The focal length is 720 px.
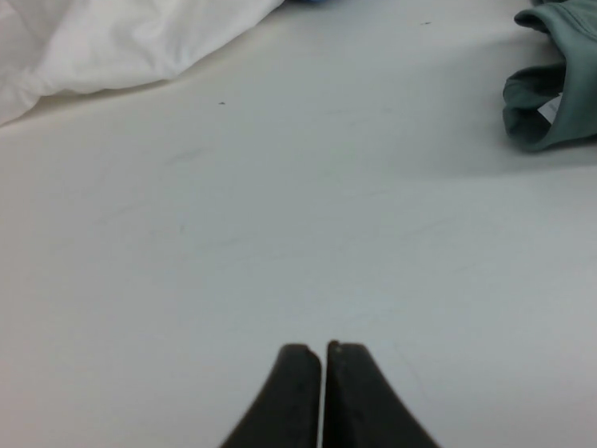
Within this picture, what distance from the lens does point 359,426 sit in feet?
0.288

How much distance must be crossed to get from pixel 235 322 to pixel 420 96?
175 mm

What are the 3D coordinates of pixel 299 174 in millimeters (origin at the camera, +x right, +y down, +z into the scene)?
(0, -24, 351)

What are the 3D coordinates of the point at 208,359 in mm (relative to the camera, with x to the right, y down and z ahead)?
(-34, 51, 273)

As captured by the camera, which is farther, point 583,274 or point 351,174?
point 351,174

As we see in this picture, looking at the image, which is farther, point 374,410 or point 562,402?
point 562,402

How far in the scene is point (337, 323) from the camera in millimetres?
279

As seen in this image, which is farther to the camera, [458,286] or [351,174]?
[351,174]

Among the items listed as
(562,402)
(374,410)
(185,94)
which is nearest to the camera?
(374,410)

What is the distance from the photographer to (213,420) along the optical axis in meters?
0.254

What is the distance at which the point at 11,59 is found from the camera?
1.441 ft

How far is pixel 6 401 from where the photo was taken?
0.271 metres

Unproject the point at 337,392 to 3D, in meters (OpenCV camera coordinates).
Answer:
(0.005, 0.023, 0.098)

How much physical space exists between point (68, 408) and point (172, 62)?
226mm

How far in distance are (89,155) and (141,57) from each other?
73 mm

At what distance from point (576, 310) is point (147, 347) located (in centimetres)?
16.4

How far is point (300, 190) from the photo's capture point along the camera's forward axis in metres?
0.342

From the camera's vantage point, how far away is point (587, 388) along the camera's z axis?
24.6cm

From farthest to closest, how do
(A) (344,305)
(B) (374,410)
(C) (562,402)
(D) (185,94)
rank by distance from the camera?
(D) (185,94)
(A) (344,305)
(C) (562,402)
(B) (374,410)

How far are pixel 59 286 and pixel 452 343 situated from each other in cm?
16.7

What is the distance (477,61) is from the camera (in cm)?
40.9

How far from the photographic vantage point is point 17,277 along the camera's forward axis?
319 millimetres

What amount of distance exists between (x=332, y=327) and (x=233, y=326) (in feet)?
0.128
